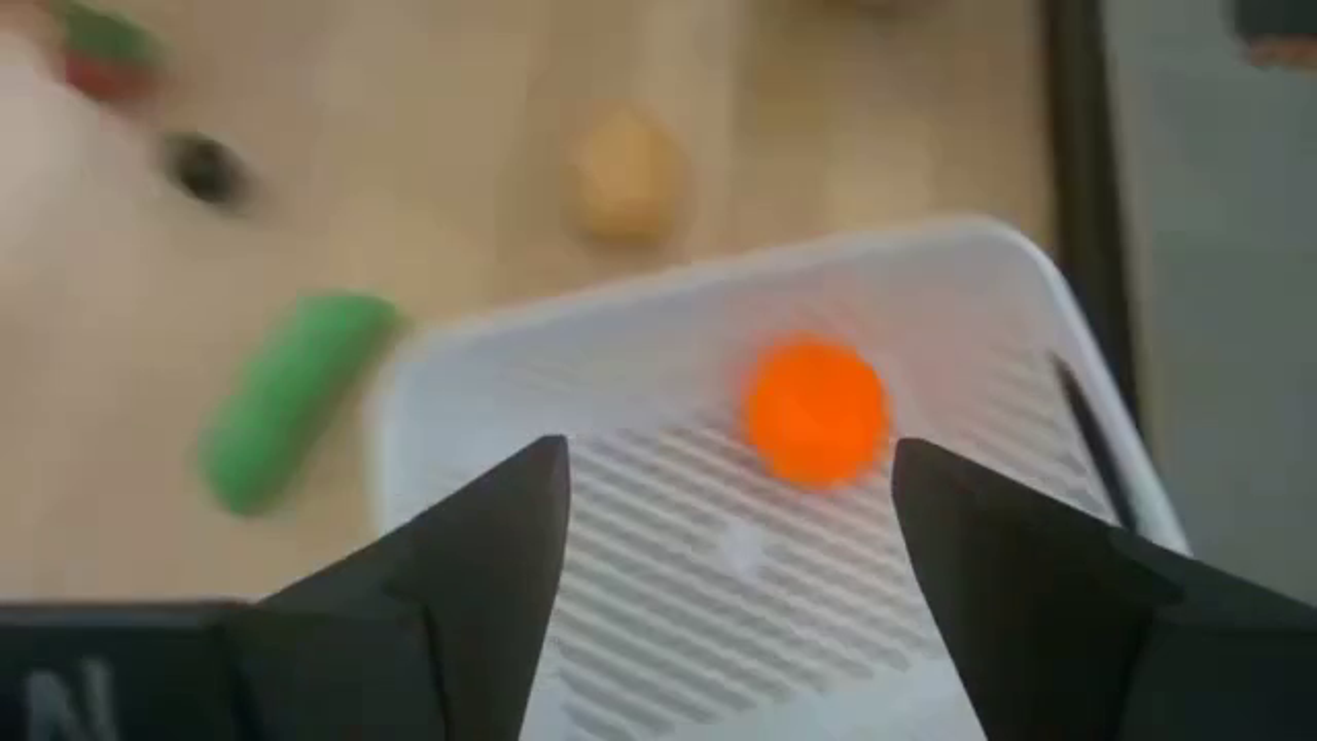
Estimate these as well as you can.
Test: the tan potato near (x=628, y=155) width greater than 3 inches? Answer yes or no. Answer: No
What's the depth of the tan potato near (x=628, y=155) in this frame (inches)? Answer: Roughly 10.3 inches
